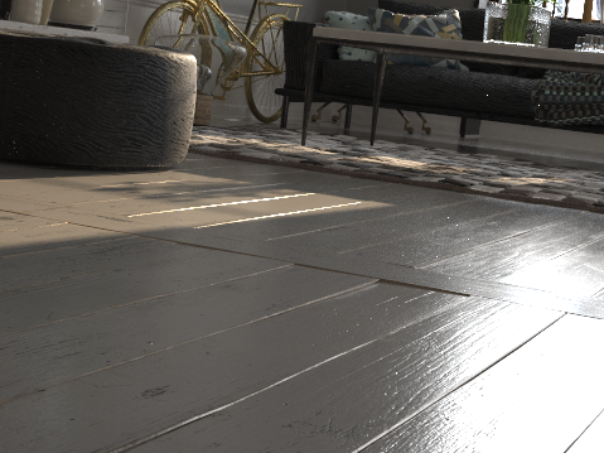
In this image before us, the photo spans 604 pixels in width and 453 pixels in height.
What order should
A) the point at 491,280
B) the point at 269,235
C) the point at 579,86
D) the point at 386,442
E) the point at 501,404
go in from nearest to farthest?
the point at 386,442 → the point at 501,404 → the point at 491,280 → the point at 269,235 → the point at 579,86

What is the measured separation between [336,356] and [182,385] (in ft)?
0.77

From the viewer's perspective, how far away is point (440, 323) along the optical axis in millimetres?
1574

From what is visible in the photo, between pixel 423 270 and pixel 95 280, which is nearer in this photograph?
pixel 95 280

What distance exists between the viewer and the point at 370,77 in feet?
18.6

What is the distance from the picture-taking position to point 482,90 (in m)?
5.43

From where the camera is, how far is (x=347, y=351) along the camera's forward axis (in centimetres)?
139

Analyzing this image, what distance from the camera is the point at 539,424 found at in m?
1.16

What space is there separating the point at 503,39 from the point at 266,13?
7.08ft

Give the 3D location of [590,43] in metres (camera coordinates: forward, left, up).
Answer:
(4.27, -1.14, 0.71)

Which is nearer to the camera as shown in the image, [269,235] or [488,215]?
[269,235]

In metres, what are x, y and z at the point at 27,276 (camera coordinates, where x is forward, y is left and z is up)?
(1.64, 0.38, -0.07)

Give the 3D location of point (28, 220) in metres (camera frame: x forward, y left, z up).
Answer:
(2.13, 0.50, 0.02)

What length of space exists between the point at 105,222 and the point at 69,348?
0.92 m

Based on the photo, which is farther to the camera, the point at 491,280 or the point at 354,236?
the point at 354,236

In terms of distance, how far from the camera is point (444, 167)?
4129 millimetres

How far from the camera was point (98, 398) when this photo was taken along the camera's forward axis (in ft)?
3.68

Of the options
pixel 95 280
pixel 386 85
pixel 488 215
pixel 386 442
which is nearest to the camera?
pixel 386 442

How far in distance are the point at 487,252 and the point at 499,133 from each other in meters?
5.27

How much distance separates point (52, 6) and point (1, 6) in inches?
11.7

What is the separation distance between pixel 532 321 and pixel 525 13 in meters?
2.88

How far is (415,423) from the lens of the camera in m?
1.13

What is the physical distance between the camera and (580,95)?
5.18m
